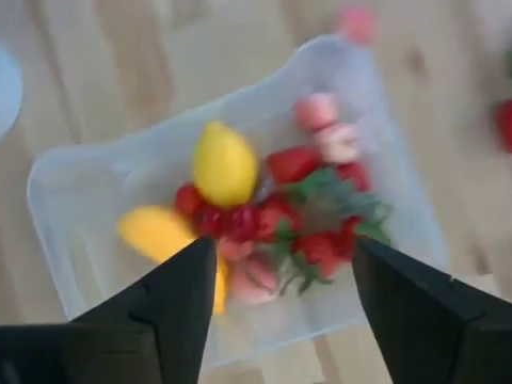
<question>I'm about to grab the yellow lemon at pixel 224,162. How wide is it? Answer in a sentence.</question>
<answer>The physical width of the yellow lemon at pixel 224,162 comes out to 0.041 m.</answer>
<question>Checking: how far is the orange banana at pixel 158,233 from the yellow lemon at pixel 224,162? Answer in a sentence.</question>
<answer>The distance of the orange banana at pixel 158,233 from the yellow lemon at pixel 224,162 is about 0.065 m.</answer>
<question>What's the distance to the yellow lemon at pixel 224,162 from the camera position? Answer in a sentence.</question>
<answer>The camera sees the yellow lemon at pixel 224,162 at a depth of 0.217 m.</answer>
